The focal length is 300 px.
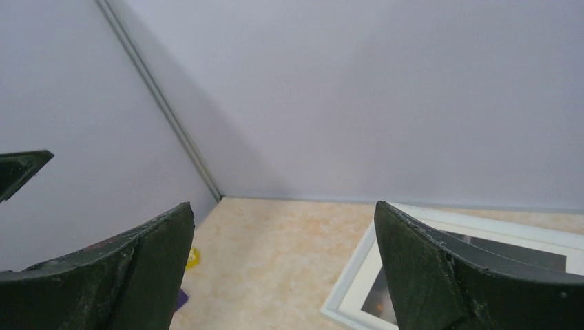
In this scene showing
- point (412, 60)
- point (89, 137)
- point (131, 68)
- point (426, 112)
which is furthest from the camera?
point (131, 68)

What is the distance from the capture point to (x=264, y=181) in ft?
3.379

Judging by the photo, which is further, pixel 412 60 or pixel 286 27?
pixel 286 27

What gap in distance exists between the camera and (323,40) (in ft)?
2.161

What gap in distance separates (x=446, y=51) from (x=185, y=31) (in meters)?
0.643

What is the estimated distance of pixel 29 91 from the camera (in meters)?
0.702

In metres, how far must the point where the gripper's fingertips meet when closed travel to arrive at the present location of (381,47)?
0.570

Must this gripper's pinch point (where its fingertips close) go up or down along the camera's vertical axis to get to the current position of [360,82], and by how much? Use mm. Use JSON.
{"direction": "up", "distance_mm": 215}

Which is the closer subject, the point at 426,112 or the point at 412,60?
the point at 412,60

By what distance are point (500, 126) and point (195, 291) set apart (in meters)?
0.828

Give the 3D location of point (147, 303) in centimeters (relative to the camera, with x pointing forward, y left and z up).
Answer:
(9.7, 4.8, -4.5)

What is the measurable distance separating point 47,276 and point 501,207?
0.834 m

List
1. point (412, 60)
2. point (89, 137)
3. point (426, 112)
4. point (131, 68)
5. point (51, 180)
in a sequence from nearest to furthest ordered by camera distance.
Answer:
point (412, 60)
point (426, 112)
point (51, 180)
point (89, 137)
point (131, 68)

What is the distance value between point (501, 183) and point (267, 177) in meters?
0.656

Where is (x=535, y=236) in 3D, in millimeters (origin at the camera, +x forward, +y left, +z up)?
(605, -500, -144)

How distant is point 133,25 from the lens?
857mm

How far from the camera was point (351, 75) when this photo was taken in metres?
0.678

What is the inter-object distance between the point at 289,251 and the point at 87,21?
2.752 feet

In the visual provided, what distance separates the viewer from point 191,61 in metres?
0.852

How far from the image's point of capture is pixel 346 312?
2.000ft

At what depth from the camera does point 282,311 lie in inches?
25.93

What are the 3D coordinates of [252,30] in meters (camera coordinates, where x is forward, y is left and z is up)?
(0.715, 0.096, 0.330)

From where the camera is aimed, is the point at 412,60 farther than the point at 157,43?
No

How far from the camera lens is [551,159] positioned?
603 mm

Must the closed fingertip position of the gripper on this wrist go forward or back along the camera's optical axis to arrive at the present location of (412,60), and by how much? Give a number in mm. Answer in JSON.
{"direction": "forward", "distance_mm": 456}

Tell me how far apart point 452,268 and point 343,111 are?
69.2 centimetres

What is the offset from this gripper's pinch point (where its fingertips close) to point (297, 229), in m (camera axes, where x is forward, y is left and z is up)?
(0.716, -0.020, -0.160)
